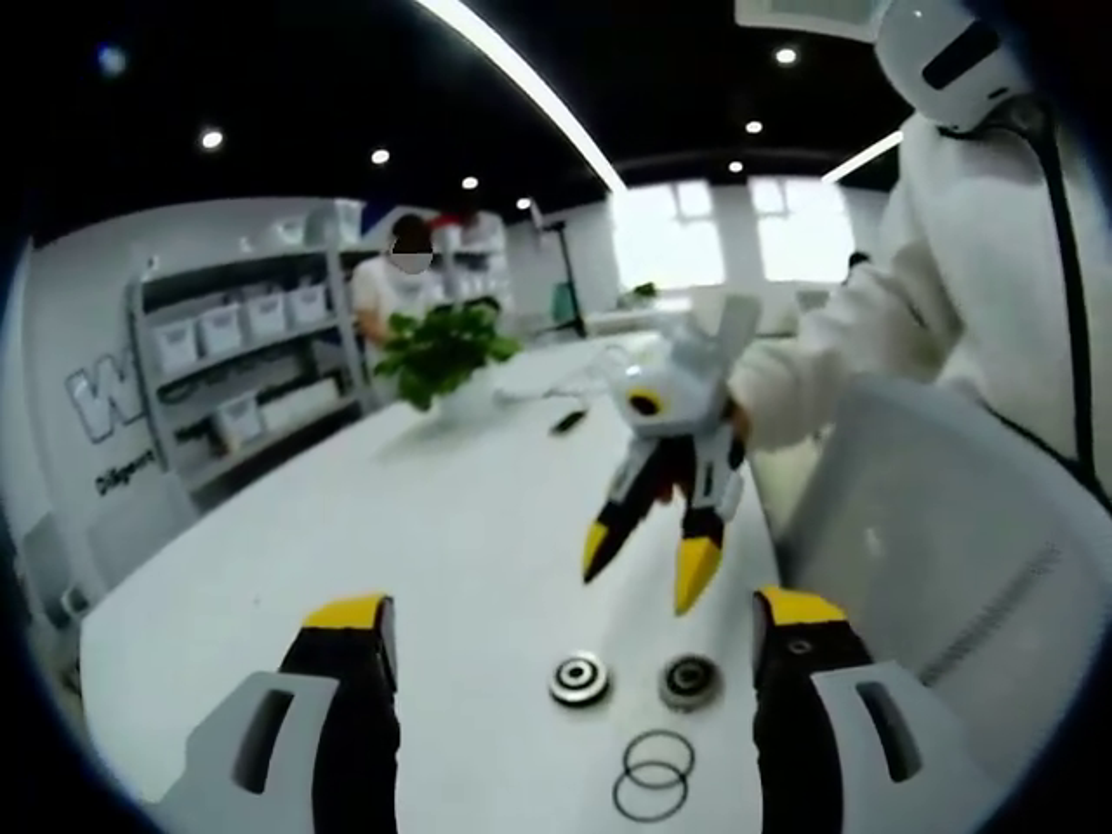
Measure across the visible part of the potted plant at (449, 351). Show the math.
Actual size ≈ 22.4 cm
Endpoints: (435, 400), (462, 306)
Apparent size = √((462 − 435)² + (400 − 306)²) = 98 px
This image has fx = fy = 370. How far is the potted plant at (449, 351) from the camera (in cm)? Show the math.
Distance from the camera = focal length × actual size ÷ apparent size = 370 × 22.4 ÷ 98 = 84.6 cm
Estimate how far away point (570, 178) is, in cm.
417.6
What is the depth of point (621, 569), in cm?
33.6
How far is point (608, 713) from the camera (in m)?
0.193
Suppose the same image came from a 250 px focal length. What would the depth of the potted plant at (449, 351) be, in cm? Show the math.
Distance from the camera = focal length × actual size ÷ apparent size = 250 × 22.4 ÷ 98 = 57.1 cm
